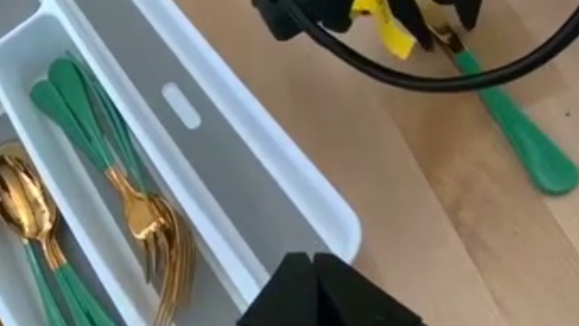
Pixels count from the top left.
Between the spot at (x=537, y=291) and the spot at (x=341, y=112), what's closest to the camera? The spot at (x=537, y=291)
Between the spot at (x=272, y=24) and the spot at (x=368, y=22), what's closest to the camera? The spot at (x=272, y=24)
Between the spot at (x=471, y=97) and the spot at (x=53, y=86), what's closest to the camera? The spot at (x=471, y=97)
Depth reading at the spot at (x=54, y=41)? 37.8 cm
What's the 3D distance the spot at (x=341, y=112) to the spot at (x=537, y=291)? 14.8 cm
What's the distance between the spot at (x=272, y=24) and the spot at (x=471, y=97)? 12.8 cm
